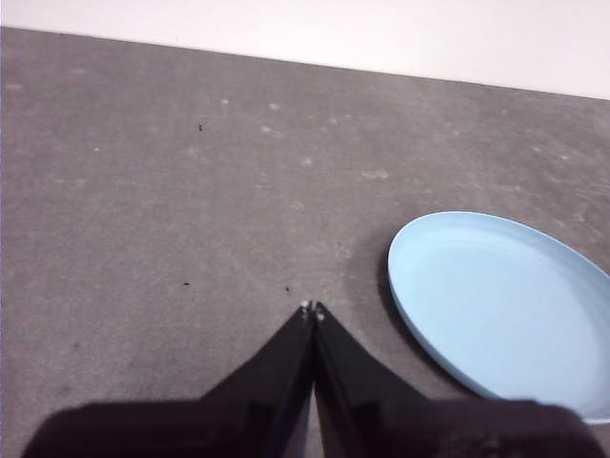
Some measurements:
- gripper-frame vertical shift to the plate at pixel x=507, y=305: 10.5 cm down
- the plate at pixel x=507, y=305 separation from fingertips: 27.0 cm
